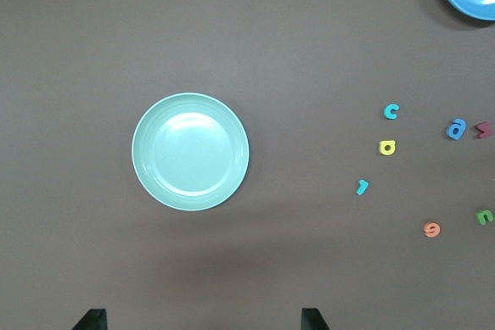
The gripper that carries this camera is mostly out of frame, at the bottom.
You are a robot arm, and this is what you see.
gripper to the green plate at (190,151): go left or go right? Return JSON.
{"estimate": "left"}
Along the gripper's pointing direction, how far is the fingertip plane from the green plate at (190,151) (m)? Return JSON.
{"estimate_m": 0.414}
